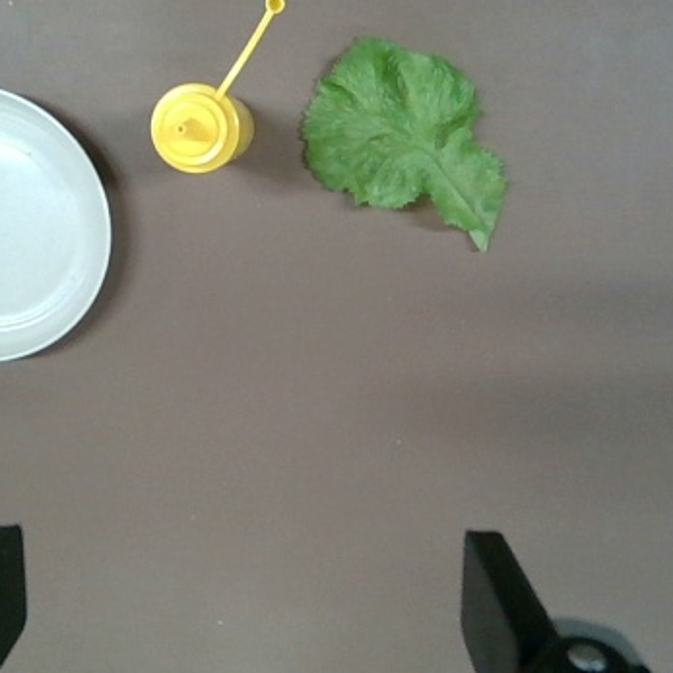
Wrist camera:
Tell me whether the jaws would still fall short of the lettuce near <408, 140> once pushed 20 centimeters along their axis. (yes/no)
Yes
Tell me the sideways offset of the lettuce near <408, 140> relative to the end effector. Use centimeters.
That's 9.0 centimeters to the right.
